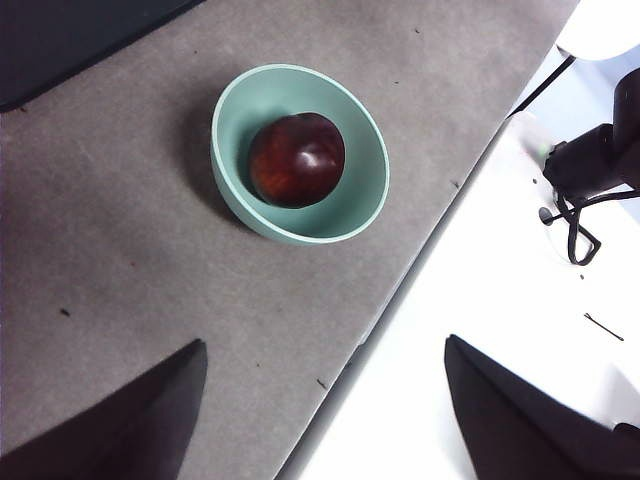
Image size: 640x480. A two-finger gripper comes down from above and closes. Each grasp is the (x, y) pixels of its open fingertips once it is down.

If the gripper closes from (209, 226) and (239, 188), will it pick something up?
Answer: Yes

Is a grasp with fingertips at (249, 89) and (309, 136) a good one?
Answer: No

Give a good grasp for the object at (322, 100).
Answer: [[188, 91], [256, 141]]

